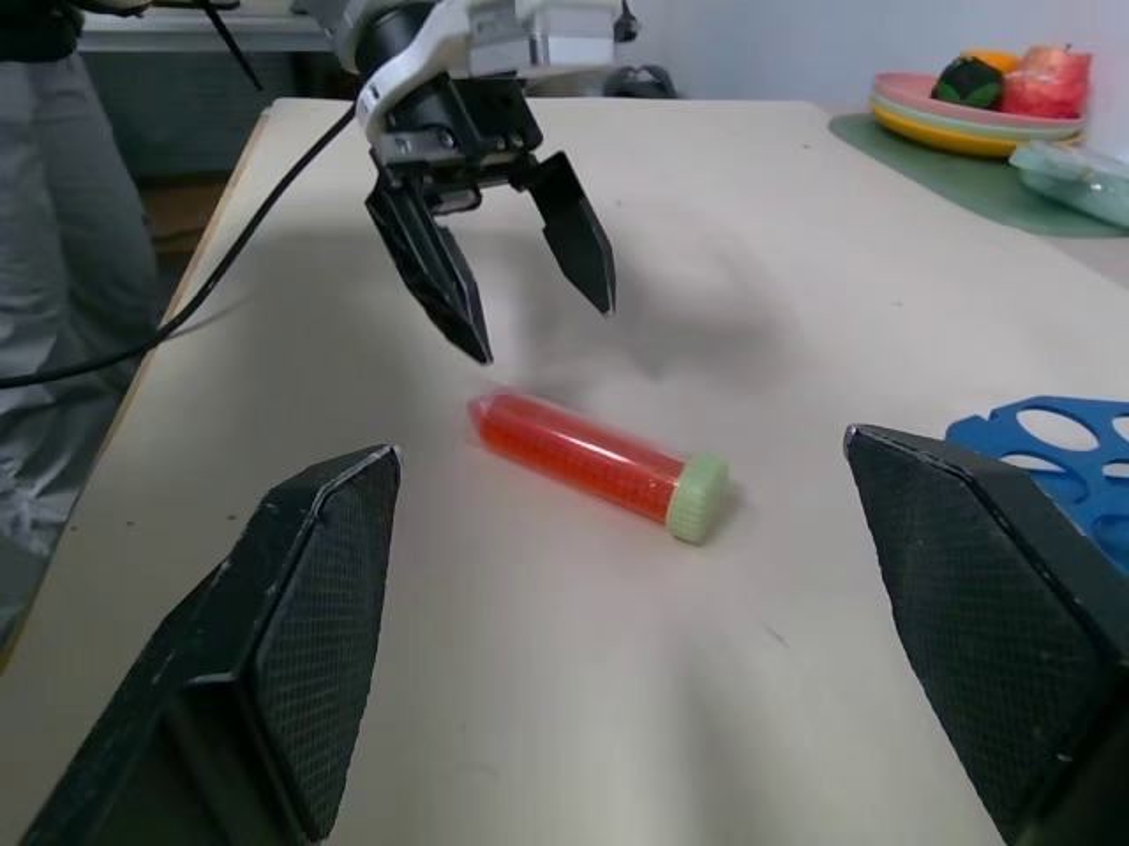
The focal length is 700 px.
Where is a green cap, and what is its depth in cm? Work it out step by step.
Pixel: (695, 503)
Edge pixels: (682, 540), (712, 455)
Size in pixels = sqrt((712 - 682)^2 + (540 - 455)^2) = 90 px
Real size ≈ 3.3 cm
Depth = focal length * real size / size in pixels = 700 * 3.3 / 90 = 25.7 cm
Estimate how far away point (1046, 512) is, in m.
0.068
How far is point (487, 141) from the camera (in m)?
0.274
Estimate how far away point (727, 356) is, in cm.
36.4
